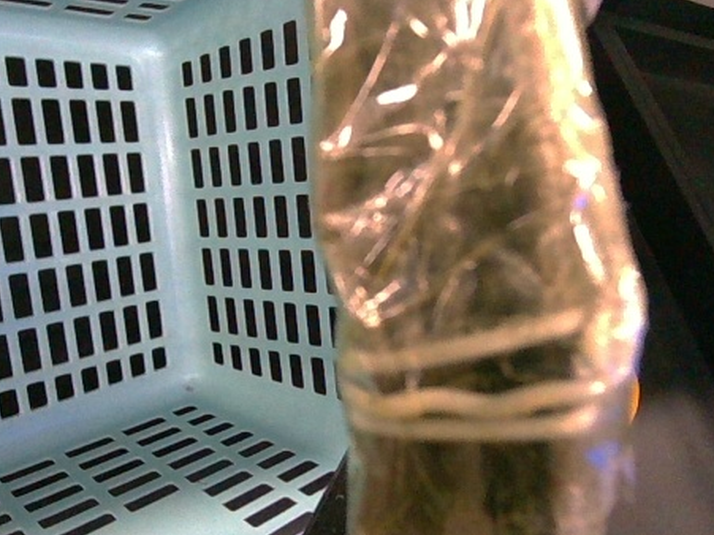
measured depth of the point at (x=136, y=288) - 337 mm.
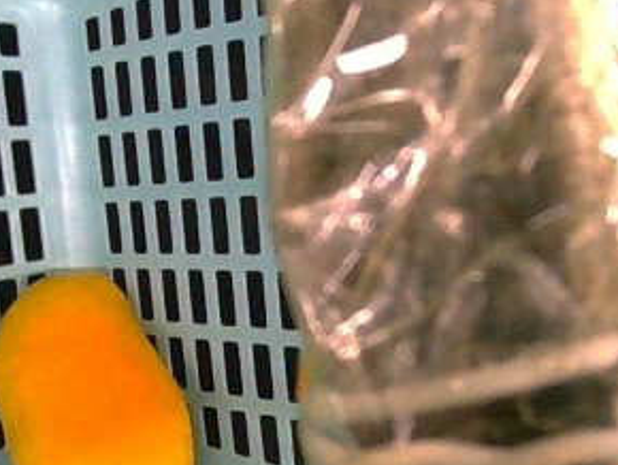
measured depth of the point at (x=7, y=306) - 330 mm.
